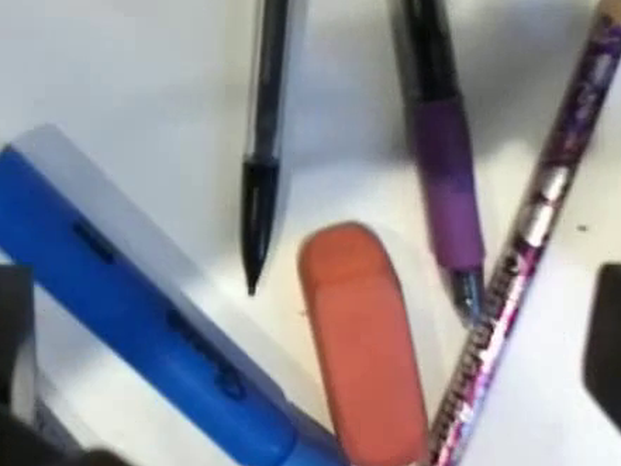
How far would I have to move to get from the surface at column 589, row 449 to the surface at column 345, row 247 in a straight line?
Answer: 3.5 in
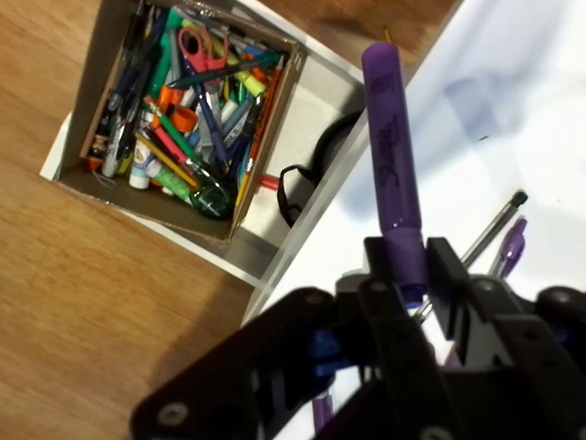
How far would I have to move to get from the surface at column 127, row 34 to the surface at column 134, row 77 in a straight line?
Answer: 2.0 in
